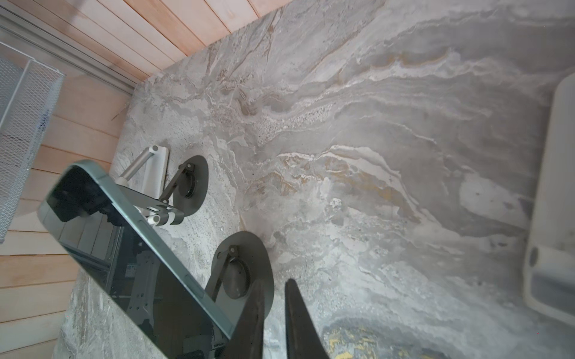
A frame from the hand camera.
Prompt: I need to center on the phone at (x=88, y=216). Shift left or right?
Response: Left.

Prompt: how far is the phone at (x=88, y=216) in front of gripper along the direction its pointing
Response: 0.036 meters.

